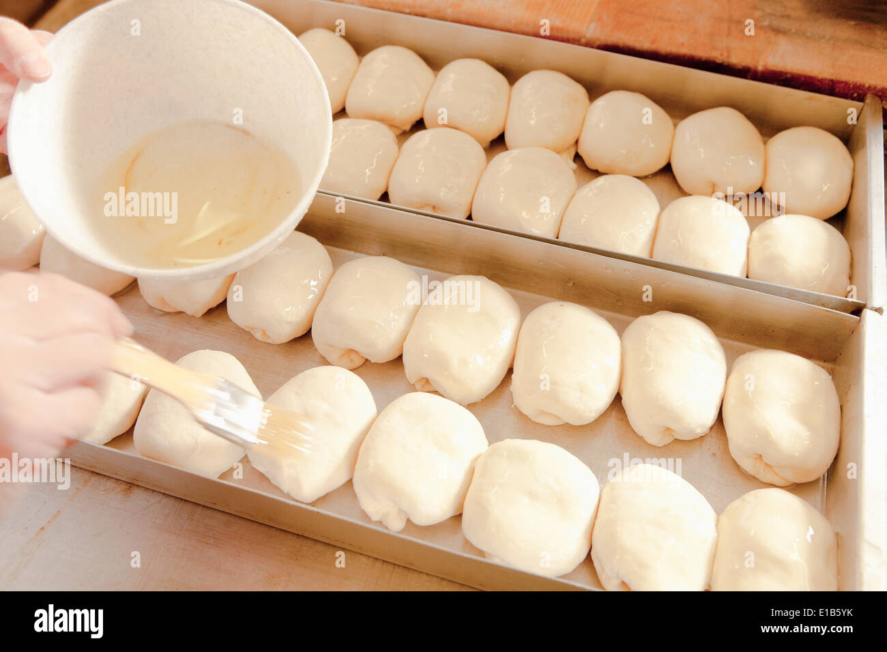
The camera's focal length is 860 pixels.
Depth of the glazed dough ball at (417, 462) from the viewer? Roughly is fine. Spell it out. Forty-seven centimetres.
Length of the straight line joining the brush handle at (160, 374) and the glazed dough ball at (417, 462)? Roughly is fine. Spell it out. Fourteen centimetres.
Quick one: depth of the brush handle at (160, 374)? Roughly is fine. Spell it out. Forty-one centimetres.
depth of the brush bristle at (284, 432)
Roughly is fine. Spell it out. Forty-six centimetres.
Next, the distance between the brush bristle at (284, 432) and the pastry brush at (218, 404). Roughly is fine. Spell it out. Five centimetres.
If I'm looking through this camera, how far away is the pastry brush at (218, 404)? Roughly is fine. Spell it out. Forty-two centimetres.
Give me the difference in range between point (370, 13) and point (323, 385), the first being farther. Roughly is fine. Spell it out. Sixteen centimetres.
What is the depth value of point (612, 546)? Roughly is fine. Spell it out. Forty-four centimetres.
